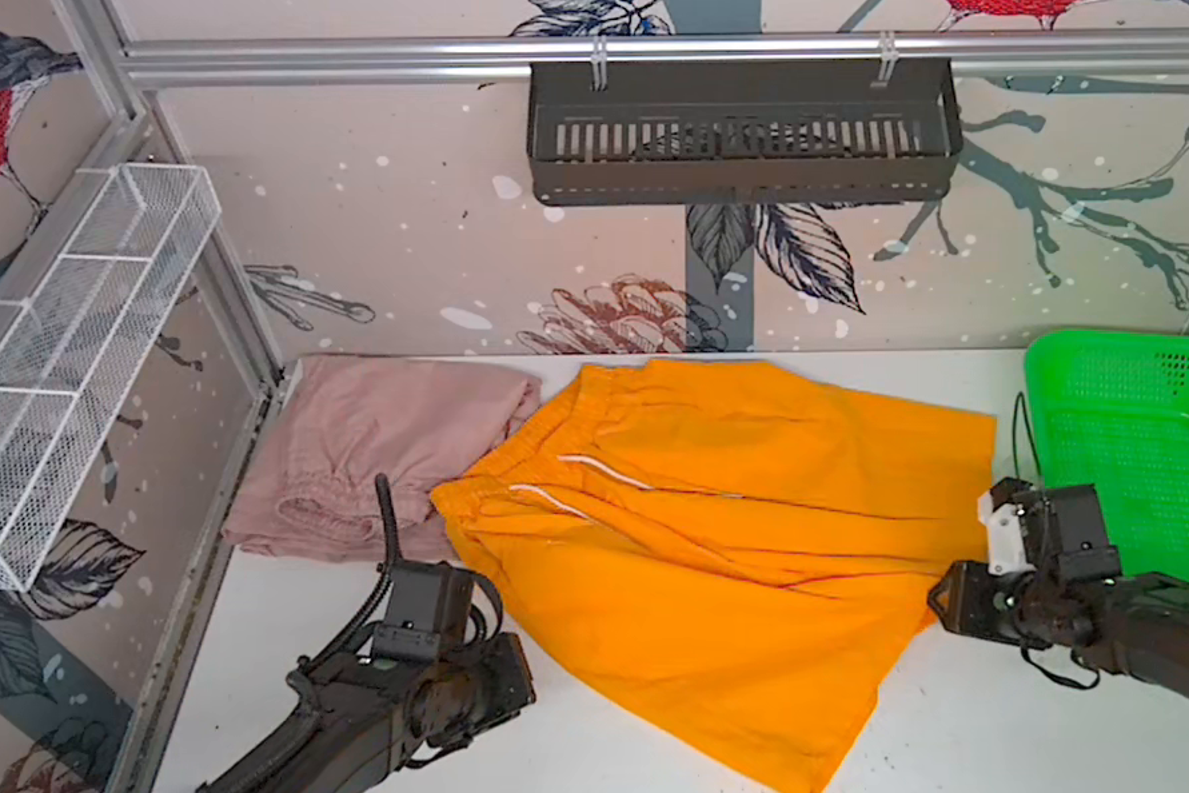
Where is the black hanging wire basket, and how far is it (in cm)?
(650, 132), 107.6 cm
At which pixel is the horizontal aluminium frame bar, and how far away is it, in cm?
(557, 59), 91.6 cm
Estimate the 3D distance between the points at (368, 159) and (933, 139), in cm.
59.7
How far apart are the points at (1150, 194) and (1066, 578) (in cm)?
56.8
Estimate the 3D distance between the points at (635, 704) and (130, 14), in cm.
81.7
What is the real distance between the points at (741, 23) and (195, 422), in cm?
75.6
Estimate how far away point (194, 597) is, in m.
1.07
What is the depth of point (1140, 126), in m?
1.03
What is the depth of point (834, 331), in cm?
124.8
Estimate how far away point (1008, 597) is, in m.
0.82
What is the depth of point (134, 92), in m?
0.95
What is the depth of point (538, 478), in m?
1.09
